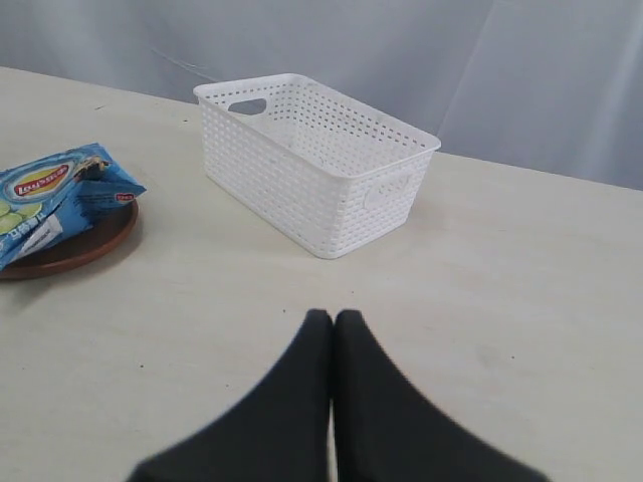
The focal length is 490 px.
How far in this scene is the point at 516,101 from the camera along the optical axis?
94.0 centimetres

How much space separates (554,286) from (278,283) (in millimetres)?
255

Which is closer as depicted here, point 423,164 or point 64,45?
point 423,164

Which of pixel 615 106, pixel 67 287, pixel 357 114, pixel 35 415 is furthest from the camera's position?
pixel 615 106

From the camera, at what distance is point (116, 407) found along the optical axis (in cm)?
29.5

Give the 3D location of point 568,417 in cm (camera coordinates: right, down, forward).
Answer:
(16.7, 13.3, 33.7)

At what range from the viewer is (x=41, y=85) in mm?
672

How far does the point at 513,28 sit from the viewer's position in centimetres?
88.3

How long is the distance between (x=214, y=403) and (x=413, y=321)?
0.547ft

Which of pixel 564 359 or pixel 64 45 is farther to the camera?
pixel 64 45

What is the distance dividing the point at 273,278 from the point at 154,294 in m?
0.094

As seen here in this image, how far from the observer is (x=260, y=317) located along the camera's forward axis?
372mm

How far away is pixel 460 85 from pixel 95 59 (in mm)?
740

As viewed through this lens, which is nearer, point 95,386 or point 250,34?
point 95,386

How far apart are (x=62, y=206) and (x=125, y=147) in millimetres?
225

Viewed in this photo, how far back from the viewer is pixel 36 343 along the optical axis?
325mm

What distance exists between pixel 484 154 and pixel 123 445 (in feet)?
2.911

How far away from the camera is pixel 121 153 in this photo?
55.1cm

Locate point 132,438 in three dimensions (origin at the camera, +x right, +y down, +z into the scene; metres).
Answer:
(-0.106, 0.122, 0.281)

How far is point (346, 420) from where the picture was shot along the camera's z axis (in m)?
0.082

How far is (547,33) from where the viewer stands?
87.3cm

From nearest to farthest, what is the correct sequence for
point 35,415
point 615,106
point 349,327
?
1. point 349,327
2. point 35,415
3. point 615,106

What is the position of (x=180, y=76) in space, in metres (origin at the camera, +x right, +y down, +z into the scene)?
(-0.296, -0.304, 1.052)
